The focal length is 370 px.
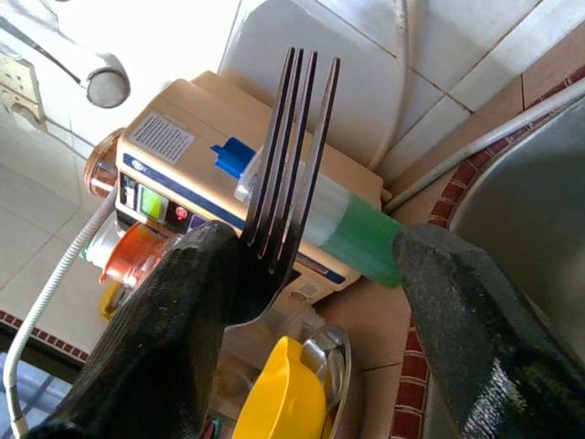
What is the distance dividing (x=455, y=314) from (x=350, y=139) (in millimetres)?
410

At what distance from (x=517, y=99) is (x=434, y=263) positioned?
31.6 cm

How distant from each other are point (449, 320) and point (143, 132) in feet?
1.094

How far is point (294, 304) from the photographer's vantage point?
0.430 metres

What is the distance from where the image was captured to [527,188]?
0.307 meters

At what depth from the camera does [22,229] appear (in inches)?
34.28

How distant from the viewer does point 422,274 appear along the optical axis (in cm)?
8.2

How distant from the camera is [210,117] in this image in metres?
0.378

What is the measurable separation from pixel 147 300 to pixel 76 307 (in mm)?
962

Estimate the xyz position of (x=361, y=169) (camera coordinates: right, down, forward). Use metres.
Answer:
(0.088, -0.056, 0.454)

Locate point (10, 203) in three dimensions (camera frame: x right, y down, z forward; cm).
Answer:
(-67.5, -2.8, 88.0)

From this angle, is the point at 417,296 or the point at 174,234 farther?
the point at 174,234

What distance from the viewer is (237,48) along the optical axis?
431 mm

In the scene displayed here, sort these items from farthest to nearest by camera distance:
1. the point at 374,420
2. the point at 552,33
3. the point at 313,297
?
the point at 313,297 → the point at 552,33 → the point at 374,420

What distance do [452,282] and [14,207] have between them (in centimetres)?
106.9

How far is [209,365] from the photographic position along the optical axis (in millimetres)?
71

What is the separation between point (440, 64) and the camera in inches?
13.97

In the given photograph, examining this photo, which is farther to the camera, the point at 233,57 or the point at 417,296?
the point at 233,57

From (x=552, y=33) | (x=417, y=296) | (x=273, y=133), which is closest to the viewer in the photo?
(x=417, y=296)

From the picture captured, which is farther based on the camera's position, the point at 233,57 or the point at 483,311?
the point at 233,57

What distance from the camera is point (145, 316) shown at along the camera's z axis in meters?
0.060

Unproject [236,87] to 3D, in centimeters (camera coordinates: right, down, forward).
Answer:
(-6.3, -14.7, 42.3)

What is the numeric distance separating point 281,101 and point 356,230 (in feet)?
0.680
